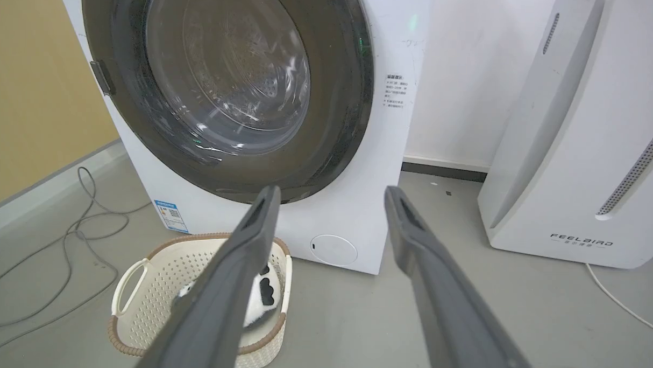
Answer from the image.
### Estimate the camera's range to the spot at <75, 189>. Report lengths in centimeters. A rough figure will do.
Roughly 97 cm from the viewpoint.

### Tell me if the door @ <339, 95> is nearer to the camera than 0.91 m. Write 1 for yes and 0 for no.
1

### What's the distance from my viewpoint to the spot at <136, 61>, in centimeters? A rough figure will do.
It's roughly 45 cm from the lens.

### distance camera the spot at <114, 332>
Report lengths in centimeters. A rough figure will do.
I'd estimate 42 cm.

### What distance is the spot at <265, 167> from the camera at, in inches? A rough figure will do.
The camera is 20 in from the spot at <265, 167>.

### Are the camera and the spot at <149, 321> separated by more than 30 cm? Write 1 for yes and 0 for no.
1

